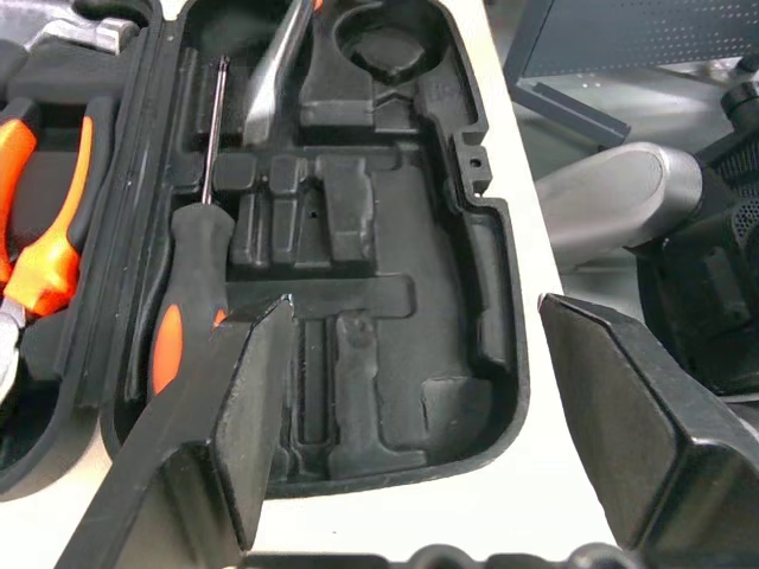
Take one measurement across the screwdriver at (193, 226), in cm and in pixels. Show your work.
True size ~ 2.2 cm
Endpoints: (172, 223), (231, 233)
Size in the image = sqrt((231 - 172)**2 + (233 - 223)**2) = 60 px
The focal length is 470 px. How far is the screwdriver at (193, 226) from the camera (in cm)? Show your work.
Distance from the camera = focal length * true size / size in the image = 470 * 2.2 / 60 = 17.2 cm
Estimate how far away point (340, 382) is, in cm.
16.2
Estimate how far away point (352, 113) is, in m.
0.22
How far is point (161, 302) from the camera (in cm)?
16.8
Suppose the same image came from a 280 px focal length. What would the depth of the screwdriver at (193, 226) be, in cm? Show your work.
Distance from the camera = focal length * true size / size in the image = 280 * 2.2 / 60 = 10.3 cm
